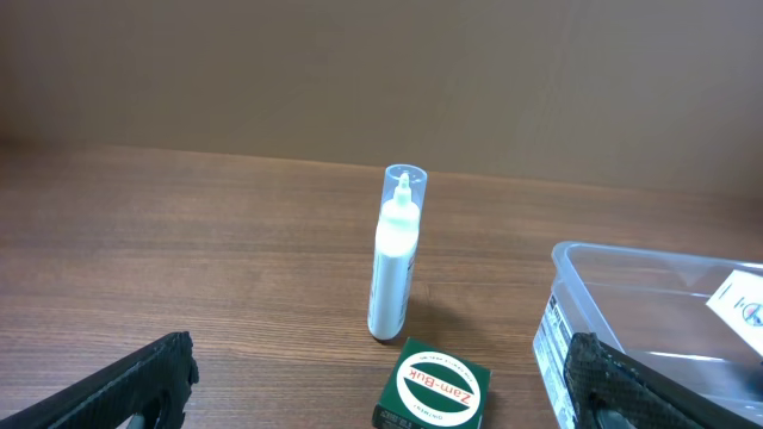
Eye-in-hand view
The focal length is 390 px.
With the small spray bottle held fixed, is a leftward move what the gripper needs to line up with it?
No.
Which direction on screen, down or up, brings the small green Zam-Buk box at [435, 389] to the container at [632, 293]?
Up.
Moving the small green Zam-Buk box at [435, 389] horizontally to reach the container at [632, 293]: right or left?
Right.
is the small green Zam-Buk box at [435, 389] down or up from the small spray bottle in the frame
Down.
